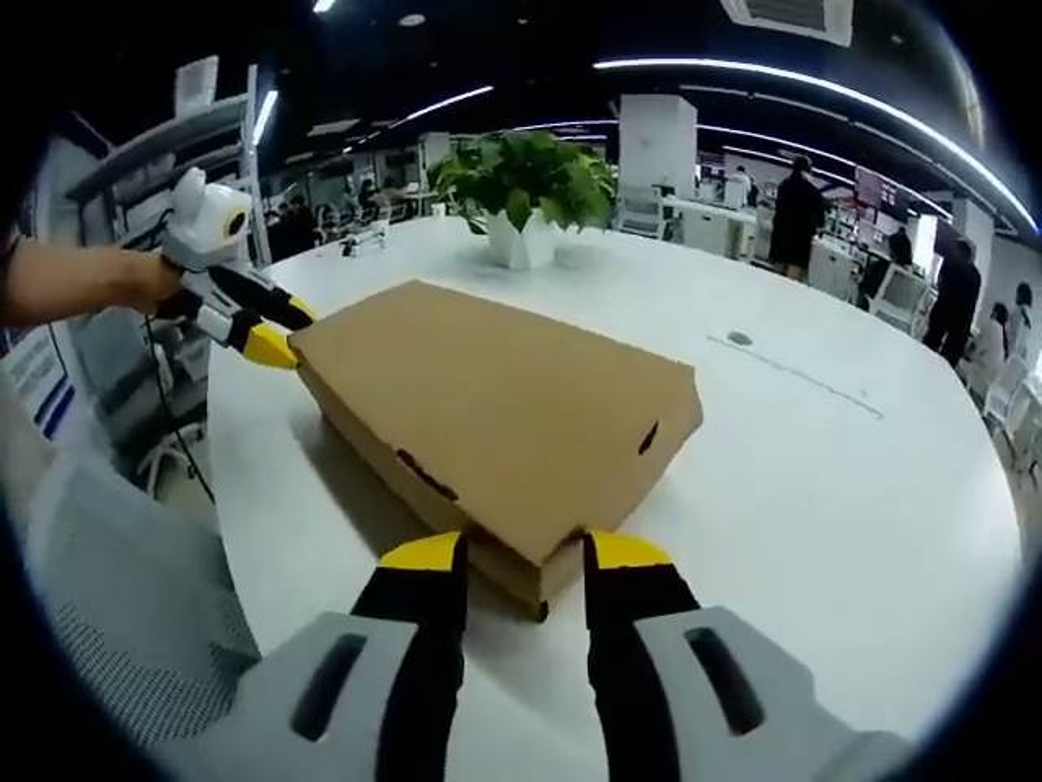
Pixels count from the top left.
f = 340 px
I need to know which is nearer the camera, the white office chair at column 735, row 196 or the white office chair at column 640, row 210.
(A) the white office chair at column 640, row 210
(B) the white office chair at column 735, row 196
A
